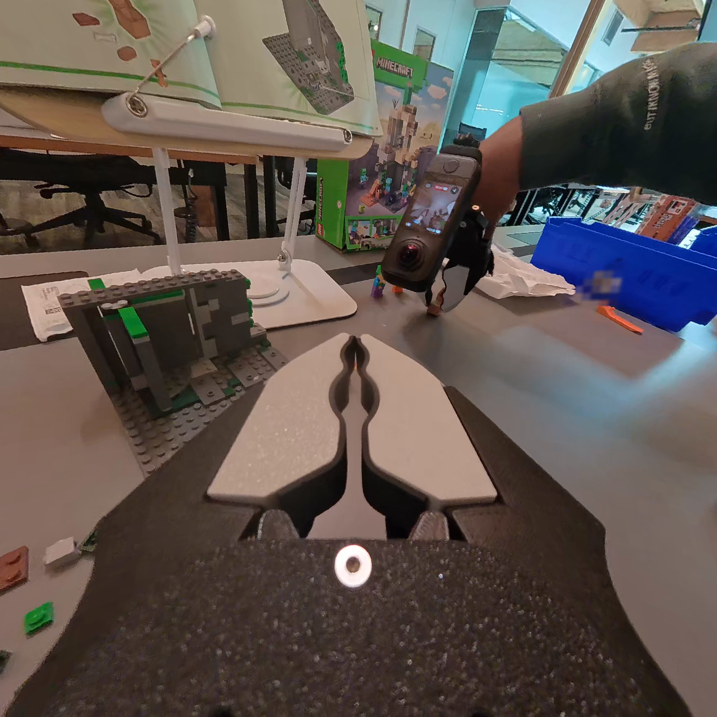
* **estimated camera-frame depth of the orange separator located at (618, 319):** 48 cm
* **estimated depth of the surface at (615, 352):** 40 cm
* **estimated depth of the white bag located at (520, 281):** 44 cm
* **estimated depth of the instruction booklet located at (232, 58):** 23 cm
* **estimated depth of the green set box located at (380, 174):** 49 cm
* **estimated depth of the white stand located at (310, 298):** 38 cm
